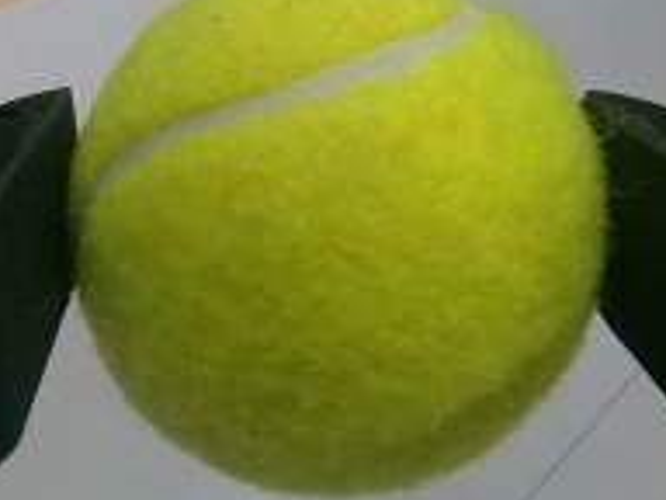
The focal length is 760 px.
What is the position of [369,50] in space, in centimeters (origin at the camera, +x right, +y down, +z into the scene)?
(0.4, -2.1, 7.9)

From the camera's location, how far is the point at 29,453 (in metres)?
0.23

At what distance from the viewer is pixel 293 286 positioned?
0.253ft

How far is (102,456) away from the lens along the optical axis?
22.9cm

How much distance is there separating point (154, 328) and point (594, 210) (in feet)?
0.17

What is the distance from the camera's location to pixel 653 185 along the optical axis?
0.309 ft

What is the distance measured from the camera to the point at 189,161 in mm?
78

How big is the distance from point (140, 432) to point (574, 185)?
0.18 meters

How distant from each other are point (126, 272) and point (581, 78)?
0.32 meters

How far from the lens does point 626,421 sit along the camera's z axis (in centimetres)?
26.5

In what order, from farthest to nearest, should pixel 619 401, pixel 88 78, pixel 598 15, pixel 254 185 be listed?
pixel 598 15 → pixel 88 78 → pixel 619 401 → pixel 254 185

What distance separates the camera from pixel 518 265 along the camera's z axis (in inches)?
3.24

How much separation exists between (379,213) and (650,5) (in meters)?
0.39

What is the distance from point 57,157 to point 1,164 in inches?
0.49

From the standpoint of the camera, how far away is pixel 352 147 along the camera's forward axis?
76 millimetres

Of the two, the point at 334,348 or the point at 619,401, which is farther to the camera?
the point at 619,401

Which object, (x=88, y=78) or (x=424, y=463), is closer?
(x=424, y=463)

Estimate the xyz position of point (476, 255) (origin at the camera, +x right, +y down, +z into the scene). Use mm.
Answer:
(15, 0, 80)

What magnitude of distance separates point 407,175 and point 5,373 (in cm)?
4.8

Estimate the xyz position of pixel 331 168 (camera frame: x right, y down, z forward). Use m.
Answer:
(0.000, -0.008, 0.076)

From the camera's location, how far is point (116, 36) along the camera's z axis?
334 millimetres

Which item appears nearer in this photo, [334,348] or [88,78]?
[334,348]

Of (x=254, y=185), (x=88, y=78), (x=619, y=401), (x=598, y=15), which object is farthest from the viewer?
(x=598, y=15)
